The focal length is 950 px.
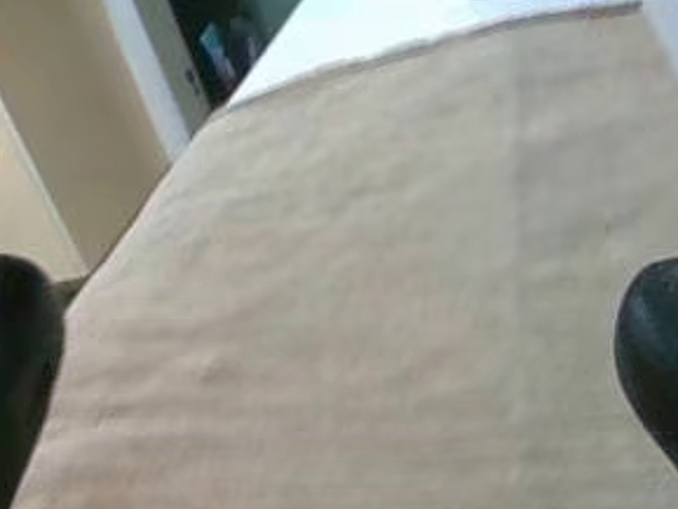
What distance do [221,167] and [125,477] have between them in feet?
0.519

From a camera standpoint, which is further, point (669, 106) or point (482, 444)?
point (669, 106)

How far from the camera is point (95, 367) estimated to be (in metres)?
0.222

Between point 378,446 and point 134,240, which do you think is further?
point 134,240

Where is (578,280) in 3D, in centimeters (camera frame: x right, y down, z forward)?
(4.8, 0.5, 19.4)

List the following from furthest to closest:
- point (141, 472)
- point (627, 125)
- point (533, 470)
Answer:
point (627, 125), point (141, 472), point (533, 470)

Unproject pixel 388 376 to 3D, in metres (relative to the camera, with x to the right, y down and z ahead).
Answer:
(0.009, 0.023, 0.184)

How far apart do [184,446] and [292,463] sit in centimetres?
2.5

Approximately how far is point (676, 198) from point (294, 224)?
0.098m

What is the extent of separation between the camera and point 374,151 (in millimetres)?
290

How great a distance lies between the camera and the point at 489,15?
0.388 m

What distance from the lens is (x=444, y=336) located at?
0.626 ft

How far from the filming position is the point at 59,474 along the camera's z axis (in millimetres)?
186

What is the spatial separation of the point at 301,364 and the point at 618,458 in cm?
7.0

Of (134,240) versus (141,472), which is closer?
(141,472)

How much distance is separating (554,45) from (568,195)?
107 millimetres

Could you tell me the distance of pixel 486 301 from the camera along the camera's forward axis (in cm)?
19.7

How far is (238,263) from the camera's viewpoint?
24.8 centimetres

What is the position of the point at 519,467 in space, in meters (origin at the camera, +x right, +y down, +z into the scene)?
(0.028, 0.034, 0.152)

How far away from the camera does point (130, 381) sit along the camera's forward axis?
0.692ft

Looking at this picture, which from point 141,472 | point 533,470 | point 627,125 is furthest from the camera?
point 627,125

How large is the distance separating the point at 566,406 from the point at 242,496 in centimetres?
5.7

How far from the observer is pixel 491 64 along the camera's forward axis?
0.321m
